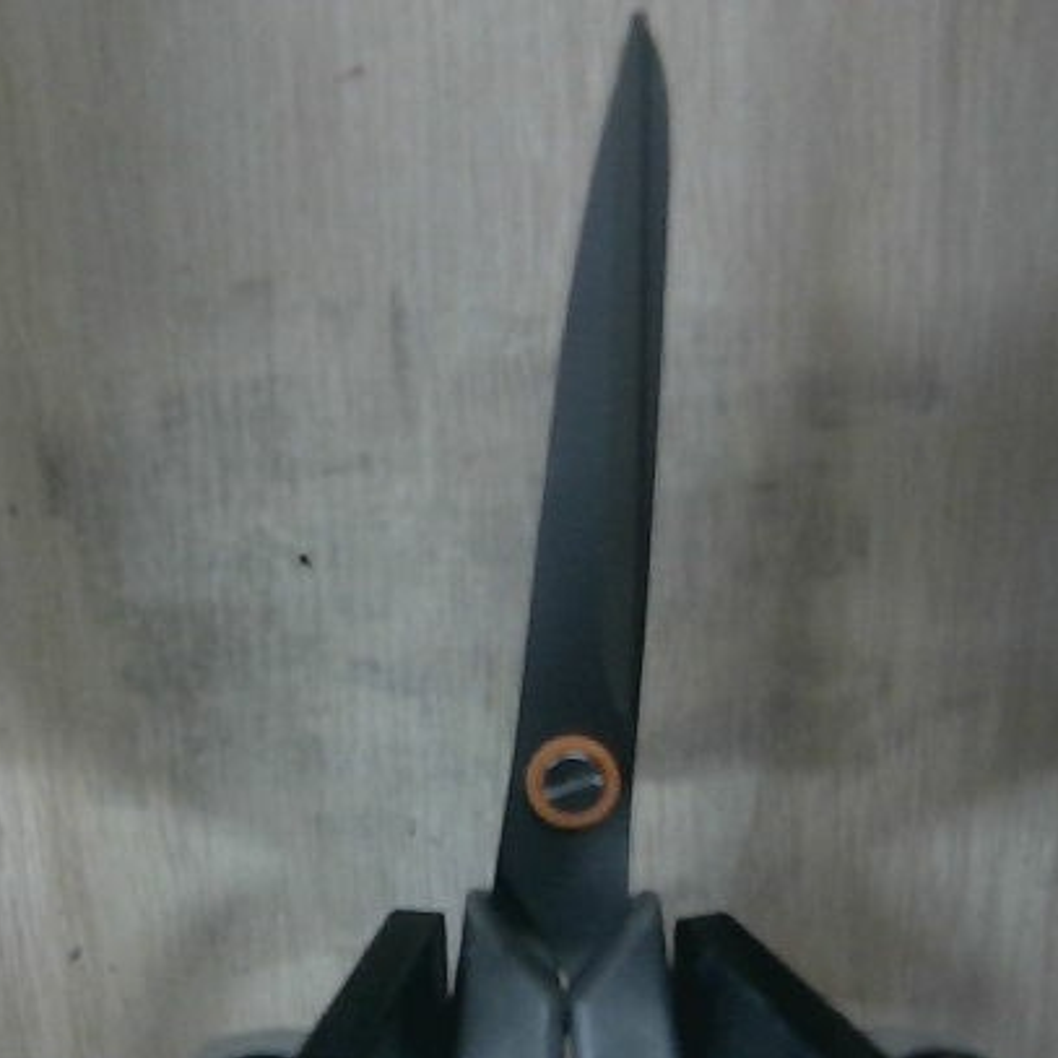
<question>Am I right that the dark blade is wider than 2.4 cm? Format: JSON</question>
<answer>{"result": false}</answer>
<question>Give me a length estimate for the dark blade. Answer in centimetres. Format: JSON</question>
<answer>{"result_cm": 10.6}</answer>
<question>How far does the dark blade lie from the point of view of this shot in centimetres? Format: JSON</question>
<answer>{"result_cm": 13.6}</answer>
